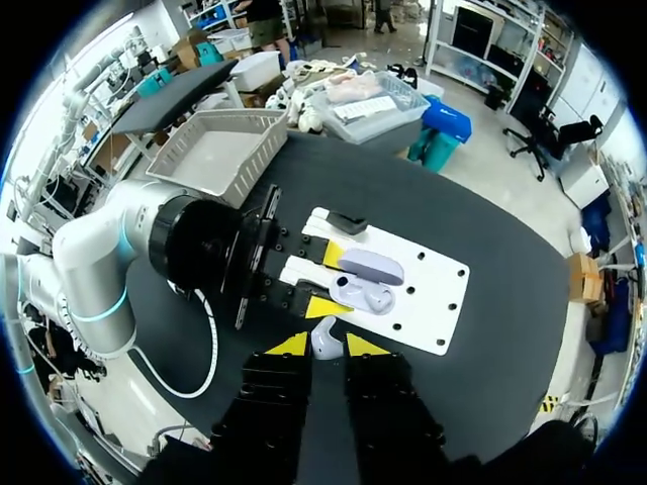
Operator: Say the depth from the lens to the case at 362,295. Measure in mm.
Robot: 148 millimetres
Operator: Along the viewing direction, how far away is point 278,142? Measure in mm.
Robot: 422 millimetres
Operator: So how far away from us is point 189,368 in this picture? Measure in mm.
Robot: 304 millimetres
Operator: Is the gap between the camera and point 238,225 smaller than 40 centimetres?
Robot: yes
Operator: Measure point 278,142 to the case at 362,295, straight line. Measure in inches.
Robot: 16.3 inches
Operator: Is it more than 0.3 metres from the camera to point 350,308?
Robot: no
